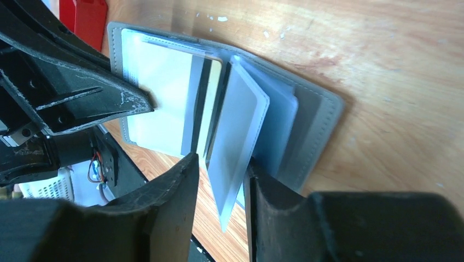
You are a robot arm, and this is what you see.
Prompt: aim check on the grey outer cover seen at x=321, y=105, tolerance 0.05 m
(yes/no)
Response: no

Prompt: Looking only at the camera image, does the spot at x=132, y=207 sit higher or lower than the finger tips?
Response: lower

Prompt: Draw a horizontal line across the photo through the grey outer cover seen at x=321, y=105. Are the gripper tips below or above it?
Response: below

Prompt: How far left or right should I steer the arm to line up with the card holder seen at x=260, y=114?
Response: right by 20 mm

